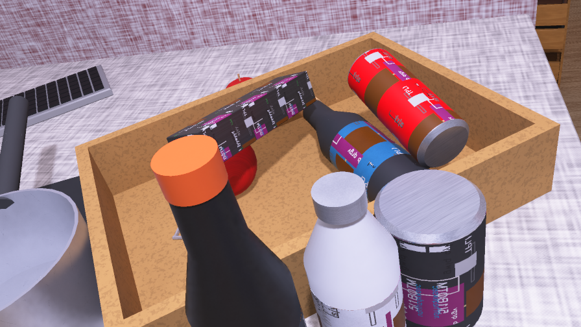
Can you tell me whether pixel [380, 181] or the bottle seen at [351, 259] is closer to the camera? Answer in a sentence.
In the comparison between pixel [380, 181] and the bottle seen at [351, 259], the closer to the camera is the bottle seen at [351, 259].

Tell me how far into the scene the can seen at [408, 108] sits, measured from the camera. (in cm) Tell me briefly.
The depth of the can seen at [408, 108] is 44.6 cm.

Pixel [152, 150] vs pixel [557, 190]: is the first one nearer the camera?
no

